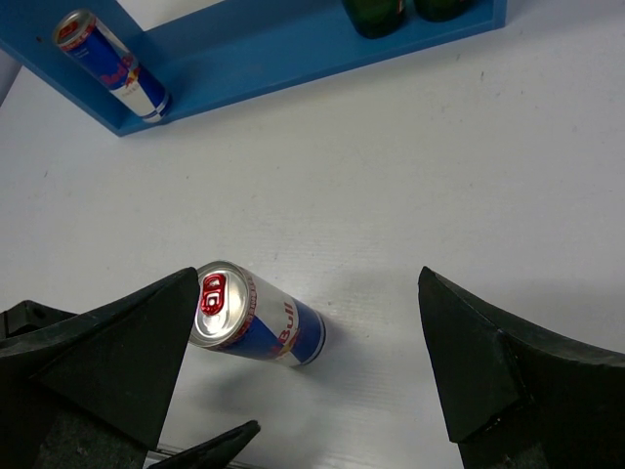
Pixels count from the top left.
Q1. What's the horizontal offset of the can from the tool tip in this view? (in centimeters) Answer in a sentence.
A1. The lateral move that lines the hand up with the can is 3.1 centimetres left.

